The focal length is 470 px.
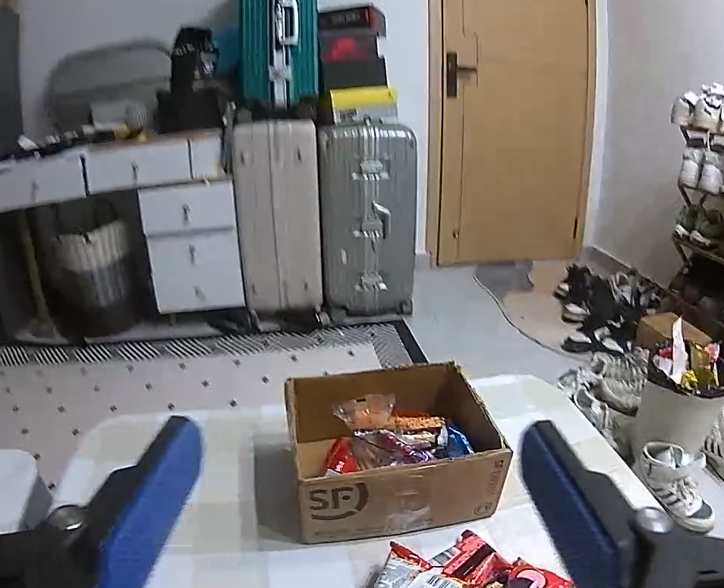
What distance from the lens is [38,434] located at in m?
1.475

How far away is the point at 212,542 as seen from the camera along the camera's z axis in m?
0.570

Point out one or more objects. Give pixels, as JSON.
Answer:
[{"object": "full white bin", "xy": [678, 420]}, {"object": "open cardboard box", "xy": [398, 488]}]

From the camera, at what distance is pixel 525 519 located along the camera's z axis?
602 millimetres

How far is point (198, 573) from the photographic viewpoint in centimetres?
51.8

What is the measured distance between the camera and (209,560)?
542 mm

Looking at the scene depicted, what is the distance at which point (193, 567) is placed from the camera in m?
0.526

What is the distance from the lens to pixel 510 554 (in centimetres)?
54.6

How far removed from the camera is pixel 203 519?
0.606m
